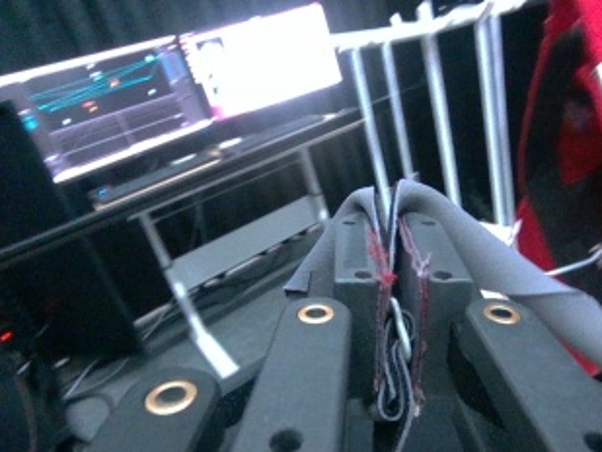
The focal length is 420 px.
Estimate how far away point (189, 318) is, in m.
1.789
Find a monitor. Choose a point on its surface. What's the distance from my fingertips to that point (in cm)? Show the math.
Where the fingertips would meet: at (381, 262), depth ≈ 11.4 cm
Monitor: at (112, 102), depth ≈ 148.8 cm
Ahead = object depth - fingertip depth = 148.8 - 11.4 = 137.4 cm
Right of the fingertips ≈ -83.5 cm
Down from the fingertips ≈ -47.6 cm
Straight-line distance = √(ahead² + right² + down²) = √(137.4² + (-83.5)² + (-47.6)²) = 167.7 cm
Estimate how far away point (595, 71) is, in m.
0.231
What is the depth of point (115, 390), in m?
1.716
